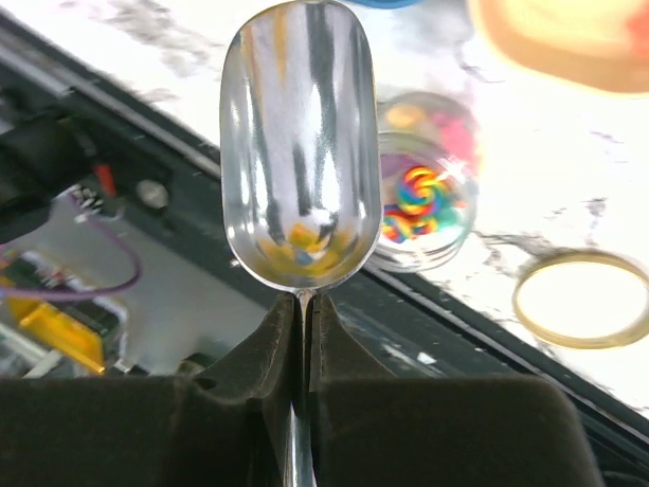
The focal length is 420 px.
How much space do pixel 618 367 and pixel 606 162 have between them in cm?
17.8

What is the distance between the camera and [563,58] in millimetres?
181

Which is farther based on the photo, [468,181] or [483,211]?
[483,211]

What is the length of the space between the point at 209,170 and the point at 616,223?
0.295 metres

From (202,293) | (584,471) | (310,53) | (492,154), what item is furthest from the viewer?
(202,293)

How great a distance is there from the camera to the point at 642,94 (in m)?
0.161

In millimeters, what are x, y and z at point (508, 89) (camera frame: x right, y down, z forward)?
(97, -82, 220)

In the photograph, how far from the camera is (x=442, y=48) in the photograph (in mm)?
220

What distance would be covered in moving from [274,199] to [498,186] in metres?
0.185

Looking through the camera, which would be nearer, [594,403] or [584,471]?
[584,471]

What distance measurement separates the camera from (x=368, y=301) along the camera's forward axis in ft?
1.242

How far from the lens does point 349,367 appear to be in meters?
0.082

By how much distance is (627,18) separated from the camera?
0.579ft

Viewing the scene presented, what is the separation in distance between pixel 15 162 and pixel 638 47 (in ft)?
1.339

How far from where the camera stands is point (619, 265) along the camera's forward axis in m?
0.255

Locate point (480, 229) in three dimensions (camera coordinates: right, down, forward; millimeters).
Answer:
(106, -10, 282)

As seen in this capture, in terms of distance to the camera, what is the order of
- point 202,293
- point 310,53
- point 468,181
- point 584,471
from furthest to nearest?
point 202,293, point 468,181, point 310,53, point 584,471

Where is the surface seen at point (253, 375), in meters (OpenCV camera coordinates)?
(-0.013, 0.025, 0.078)

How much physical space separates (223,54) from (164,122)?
9.1 centimetres

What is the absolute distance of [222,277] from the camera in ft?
1.446

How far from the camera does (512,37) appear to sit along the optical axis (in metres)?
0.190

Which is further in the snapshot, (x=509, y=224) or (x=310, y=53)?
(x=509, y=224)

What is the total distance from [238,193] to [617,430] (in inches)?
16.13
